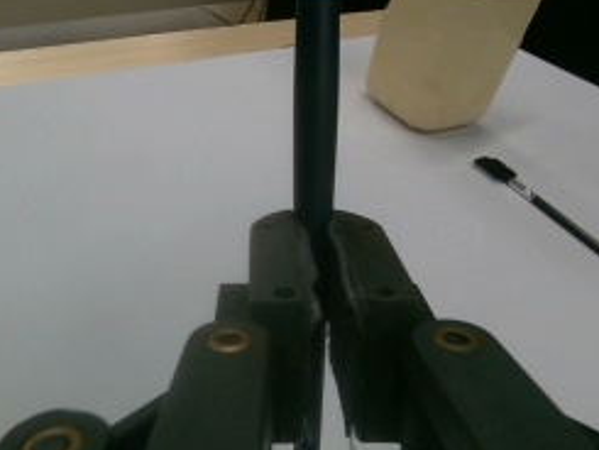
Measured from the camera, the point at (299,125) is eighty-eight millimetres away.
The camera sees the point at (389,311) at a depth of seventy-three millimetres.
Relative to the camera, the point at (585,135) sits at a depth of four hundred eighty-one millimetres.
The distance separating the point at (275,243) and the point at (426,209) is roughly two hundred seventy-four millimetres.
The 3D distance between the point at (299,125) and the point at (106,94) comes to three hundred twenty-one millimetres.
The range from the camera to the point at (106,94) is three hundred sixty-eight millimetres.
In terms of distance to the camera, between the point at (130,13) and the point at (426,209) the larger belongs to the point at (130,13).
